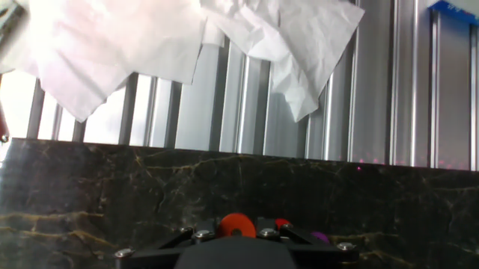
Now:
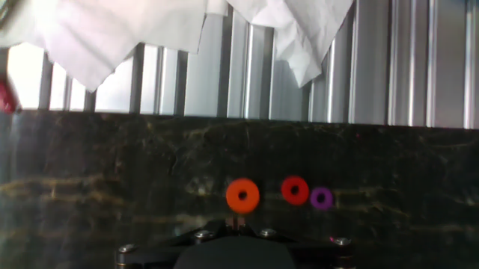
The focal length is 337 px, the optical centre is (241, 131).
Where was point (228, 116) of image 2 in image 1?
[220, 150]
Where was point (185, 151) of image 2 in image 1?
[173, 186]
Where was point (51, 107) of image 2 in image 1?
[39, 137]
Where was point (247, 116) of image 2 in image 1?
[240, 152]
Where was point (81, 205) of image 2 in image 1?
[63, 242]
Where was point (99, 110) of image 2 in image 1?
[87, 141]
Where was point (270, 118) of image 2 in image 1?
[264, 154]
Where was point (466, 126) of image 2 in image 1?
[473, 168]
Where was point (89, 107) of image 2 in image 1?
[78, 137]
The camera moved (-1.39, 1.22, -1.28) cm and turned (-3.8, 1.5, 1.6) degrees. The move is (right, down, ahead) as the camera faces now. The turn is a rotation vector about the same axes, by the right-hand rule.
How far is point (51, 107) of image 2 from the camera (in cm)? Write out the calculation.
Match in image 1: (39, 137)
Lens distortion: small
Without the rotation = (39, 137) rotated by (3.8, -1.5, -1.6) degrees = (27, 120)
Parallax in x = 27 - 51 = -24 px
Pixels from centre = 27 - 241 = -214 px
Depth = (focal length · move right - pixels from centre · move ahead) / parallax = (337 · (-1.39) - (-214) · (-1.28)) / (-24) = (-468.43 - 273.92) / (-24) = -742.35 / (-24) = 30.9 cm
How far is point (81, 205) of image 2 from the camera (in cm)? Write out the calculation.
Match in image 1: (63, 242)
Lens distortion: small
Without the rotation = (63, 242) rotated by (3.8, -1.5, -1.6) degrees = (58, 224)
Parallax in x = 58 - 81 = -23 px
Pixels from centre = 58 - 241 = -183 px
Depth = (focal length · move right - pixels from centre · move ahead) / parallax = (337 · (-1.39) - (-183) · (-1.28)) / (-23) = (-468.43 - 234.24) / (-23) = -702.67 / (-23) = 30.6 cm
